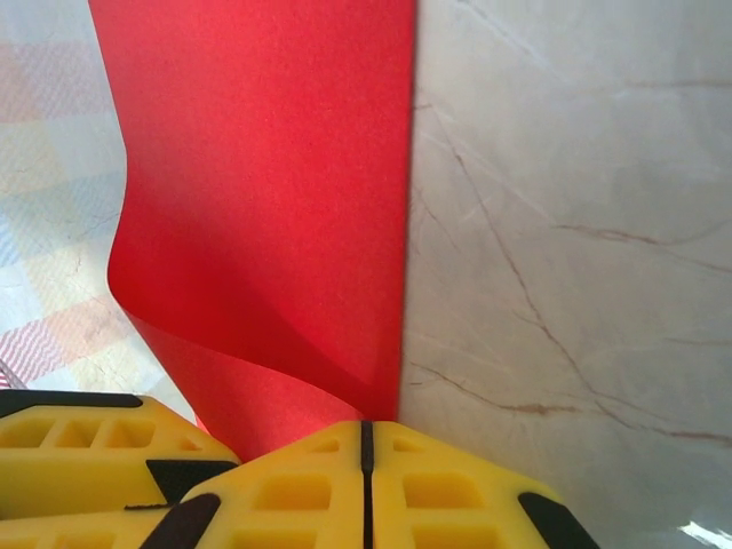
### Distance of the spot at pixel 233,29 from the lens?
The camera is 8.1 cm from the spot at pixel 233,29.

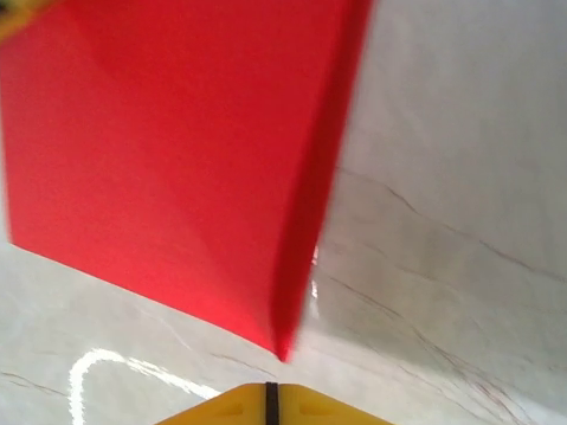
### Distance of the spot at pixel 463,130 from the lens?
The camera is 8.5 cm from the spot at pixel 463,130.

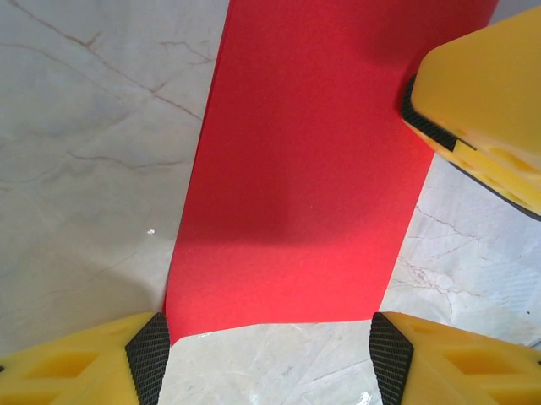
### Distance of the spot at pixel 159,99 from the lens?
The camera is 7.3 cm from the spot at pixel 159,99.

